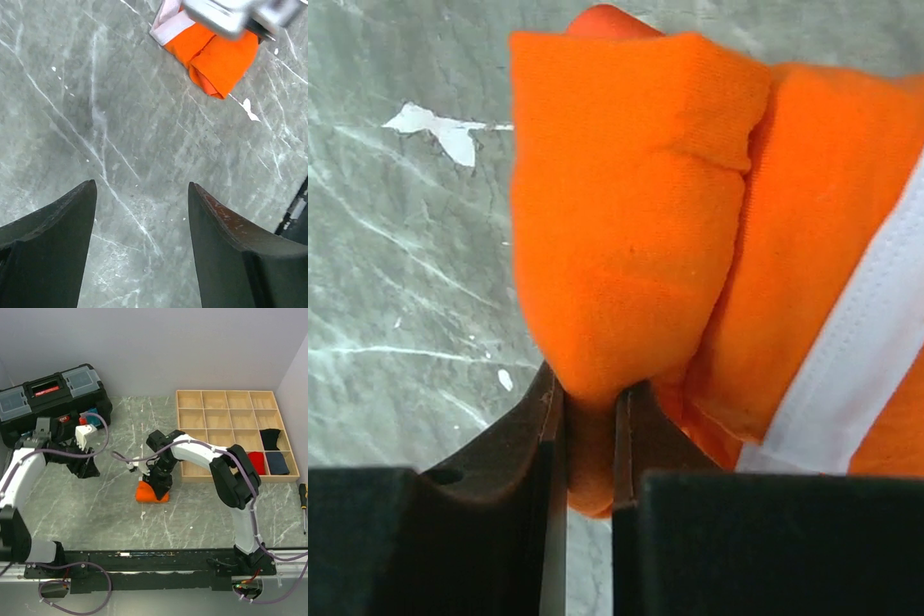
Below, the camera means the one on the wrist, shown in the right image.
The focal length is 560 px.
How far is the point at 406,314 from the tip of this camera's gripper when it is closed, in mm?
88

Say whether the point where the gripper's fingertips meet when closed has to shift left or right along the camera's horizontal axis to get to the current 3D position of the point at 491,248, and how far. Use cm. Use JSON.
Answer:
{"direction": "left", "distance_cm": 3.3}

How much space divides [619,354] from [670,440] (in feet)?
0.083

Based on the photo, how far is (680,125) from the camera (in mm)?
96

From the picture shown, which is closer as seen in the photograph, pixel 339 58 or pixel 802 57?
pixel 802 57

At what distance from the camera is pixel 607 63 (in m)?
0.098

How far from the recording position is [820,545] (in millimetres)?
31

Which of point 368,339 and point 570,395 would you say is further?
point 368,339

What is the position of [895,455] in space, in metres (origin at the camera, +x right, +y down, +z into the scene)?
(0.063, 0.033, 0.125)

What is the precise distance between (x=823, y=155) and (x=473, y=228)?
0.108 metres

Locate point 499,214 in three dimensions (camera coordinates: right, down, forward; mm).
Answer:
(-34, -28, 165)

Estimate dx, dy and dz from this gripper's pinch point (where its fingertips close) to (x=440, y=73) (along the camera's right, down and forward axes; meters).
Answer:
(-0.044, -0.083, 0.004)

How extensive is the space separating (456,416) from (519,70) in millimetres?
143

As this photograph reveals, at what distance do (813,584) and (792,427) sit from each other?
0.318 ft

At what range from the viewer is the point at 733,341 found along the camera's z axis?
116 millimetres

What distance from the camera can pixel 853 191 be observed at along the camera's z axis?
10.1 cm

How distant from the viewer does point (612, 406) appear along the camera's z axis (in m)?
0.110

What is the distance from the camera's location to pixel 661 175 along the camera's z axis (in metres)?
0.100

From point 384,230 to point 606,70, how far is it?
4.62 inches

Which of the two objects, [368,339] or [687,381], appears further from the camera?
[368,339]

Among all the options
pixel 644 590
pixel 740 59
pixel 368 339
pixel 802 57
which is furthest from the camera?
pixel 368 339

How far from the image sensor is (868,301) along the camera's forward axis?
107 mm

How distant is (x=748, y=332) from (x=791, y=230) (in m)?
0.023

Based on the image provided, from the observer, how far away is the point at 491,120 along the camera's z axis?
153mm

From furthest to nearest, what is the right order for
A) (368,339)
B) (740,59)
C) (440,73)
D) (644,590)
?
1. (368,339)
2. (440,73)
3. (740,59)
4. (644,590)

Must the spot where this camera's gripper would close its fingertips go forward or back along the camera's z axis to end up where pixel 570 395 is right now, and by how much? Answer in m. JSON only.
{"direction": "back", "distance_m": 0.035}

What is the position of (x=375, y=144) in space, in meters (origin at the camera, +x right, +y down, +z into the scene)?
(-0.075, -0.051, 0.173)
